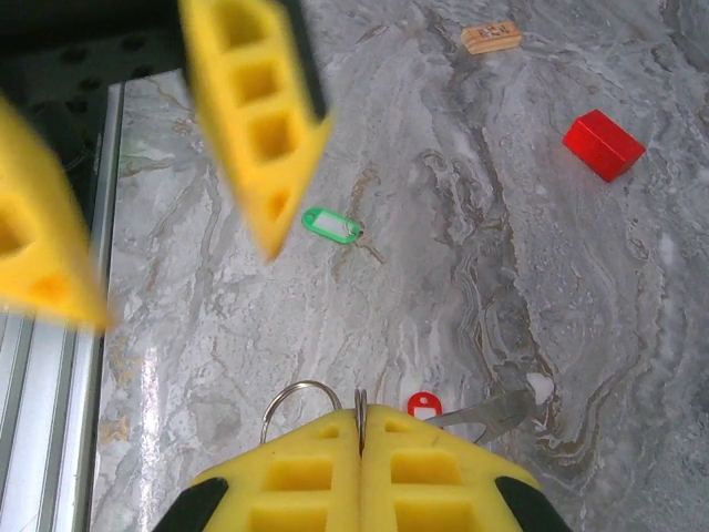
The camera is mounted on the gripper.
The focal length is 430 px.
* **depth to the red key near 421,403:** 29 cm
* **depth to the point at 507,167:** 40 cm
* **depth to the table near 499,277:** 34 cm
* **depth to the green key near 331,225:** 35 cm
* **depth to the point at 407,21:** 50 cm
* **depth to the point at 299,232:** 35 cm
